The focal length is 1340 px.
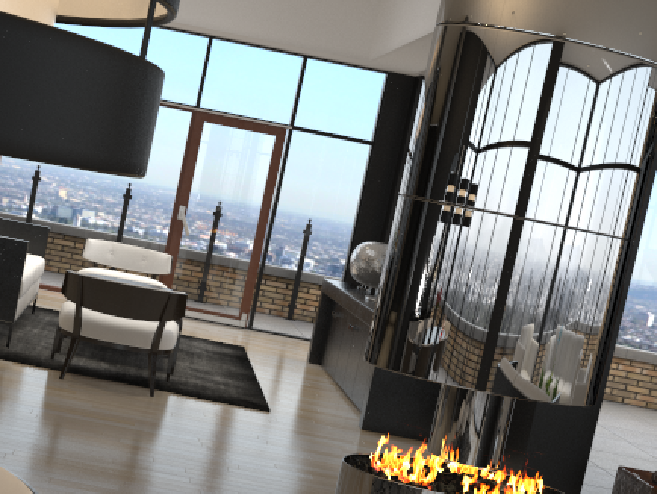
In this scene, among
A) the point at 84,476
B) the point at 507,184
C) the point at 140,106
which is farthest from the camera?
the point at 84,476

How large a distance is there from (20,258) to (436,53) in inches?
191

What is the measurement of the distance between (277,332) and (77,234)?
9.52 ft

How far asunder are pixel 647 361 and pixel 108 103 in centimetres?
738

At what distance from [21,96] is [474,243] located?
13.0ft

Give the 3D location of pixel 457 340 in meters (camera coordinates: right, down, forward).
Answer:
(0.43, 0.31, 4.54)

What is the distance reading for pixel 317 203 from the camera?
43.6 ft

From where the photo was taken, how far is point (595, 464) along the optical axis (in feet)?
25.6

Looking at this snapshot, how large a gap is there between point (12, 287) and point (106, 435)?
2313 mm

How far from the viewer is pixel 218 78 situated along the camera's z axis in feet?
42.9

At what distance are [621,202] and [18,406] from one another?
12.1ft

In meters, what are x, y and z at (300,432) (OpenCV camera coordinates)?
(-0.17, 1.13, 8.14)

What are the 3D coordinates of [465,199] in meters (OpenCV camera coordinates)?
(0.45, -0.16, 4.53)

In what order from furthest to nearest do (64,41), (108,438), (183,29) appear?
(183,29), (108,438), (64,41)

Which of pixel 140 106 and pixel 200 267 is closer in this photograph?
pixel 140 106

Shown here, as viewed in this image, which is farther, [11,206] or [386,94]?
[11,206]

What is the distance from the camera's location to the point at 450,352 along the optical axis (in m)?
4.54

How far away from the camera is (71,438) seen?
6.56 m

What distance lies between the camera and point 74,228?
14776 mm

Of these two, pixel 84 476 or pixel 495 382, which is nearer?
pixel 495 382

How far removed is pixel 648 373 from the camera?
7796 mm

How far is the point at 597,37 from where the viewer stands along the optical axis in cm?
454

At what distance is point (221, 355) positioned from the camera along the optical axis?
10.8m
